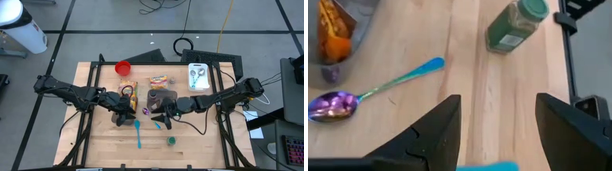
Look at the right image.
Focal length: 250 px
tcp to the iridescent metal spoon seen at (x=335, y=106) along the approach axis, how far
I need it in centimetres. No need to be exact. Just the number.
13
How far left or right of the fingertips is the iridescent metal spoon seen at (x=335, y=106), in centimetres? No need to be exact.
left 15
